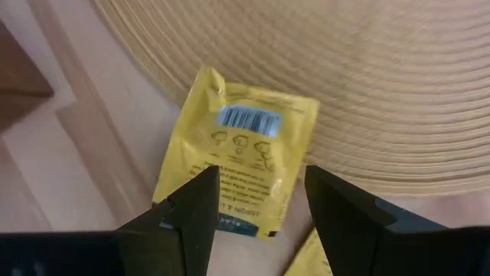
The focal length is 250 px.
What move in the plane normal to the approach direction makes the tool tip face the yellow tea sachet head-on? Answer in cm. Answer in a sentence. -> For a straight-on approach to the yellow tea sachet, shift the end effector 1.1 cm to the left and 0.6 cm up.
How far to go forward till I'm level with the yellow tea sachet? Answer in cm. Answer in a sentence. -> The remaining forward travel before the fingers are even with the yellow tea sachet is 1.3 cm.
